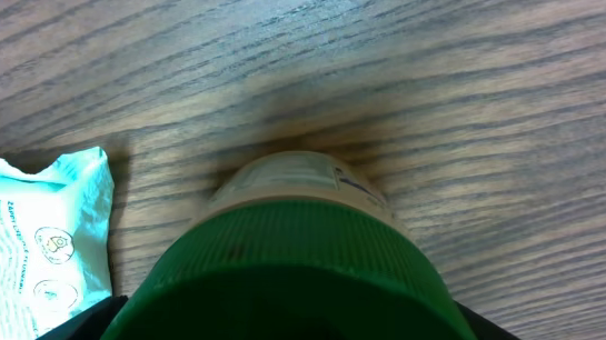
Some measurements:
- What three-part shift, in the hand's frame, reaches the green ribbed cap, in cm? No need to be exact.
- Right 0 cm / up 4 cm / back 3 cm
